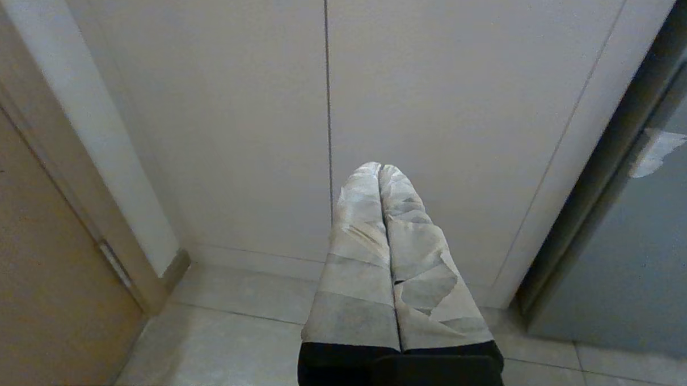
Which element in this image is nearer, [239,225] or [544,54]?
[544,54]

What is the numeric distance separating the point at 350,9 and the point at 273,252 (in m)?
0.850

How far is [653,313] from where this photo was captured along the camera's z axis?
1036 mm

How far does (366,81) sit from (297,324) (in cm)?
80.6

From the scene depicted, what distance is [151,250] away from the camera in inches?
48.17

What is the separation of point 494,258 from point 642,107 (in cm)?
56.8

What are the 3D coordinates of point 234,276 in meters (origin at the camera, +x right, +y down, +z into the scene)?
(-0.398, 0.306, 1.352)

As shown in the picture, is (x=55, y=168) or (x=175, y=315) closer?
(x=55, y=168)

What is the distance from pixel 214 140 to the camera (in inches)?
40.24

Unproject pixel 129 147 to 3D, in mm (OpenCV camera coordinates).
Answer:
(-624, -134, 1079)

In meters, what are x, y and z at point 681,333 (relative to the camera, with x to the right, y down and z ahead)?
(0.991, 0.412, 1.070)

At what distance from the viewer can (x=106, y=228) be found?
3.352ft

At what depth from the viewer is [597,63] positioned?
0.724 metres

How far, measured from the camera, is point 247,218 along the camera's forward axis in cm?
121.1

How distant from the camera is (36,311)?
0.843 m

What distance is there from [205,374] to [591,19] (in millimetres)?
1305

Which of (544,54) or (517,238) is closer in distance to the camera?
(544,54)

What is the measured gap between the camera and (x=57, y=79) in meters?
0.840

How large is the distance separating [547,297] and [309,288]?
760 millimetres

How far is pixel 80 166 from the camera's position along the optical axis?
0.921 metres

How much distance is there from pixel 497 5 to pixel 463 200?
19.19 inches
